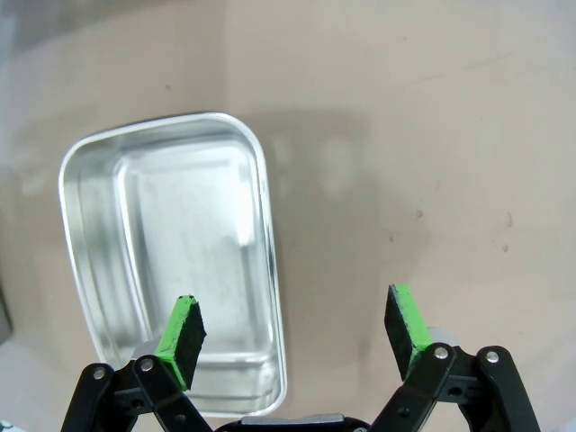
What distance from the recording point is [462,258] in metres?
0.22

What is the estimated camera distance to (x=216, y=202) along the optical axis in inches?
8.48

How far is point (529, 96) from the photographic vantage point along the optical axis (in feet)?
0.64

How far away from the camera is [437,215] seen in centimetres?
21.6

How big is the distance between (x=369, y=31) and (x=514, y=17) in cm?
13.5

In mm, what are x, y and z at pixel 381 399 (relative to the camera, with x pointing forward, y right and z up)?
(250, 81, -155)

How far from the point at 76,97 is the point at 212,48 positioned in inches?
4.52

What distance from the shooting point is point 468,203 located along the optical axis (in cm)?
21.4

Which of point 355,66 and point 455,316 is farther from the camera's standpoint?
point 455,316

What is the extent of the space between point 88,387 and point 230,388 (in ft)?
0.53

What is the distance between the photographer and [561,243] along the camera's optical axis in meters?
0.22

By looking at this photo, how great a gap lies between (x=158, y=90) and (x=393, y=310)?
200 millimetres

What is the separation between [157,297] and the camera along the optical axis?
0.759 ft

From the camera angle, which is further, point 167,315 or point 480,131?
point 167,315

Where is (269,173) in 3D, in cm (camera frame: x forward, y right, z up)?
(21.3, -1.3, 3.3)

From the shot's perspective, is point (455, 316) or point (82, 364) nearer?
point (455, 316)

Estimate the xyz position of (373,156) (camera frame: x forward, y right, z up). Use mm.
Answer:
(209, 57, 44)

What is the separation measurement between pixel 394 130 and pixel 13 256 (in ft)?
1.14

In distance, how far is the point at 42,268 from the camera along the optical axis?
232 mm

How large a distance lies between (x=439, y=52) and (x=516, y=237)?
0.507ft

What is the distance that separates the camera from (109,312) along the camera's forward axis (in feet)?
0.67
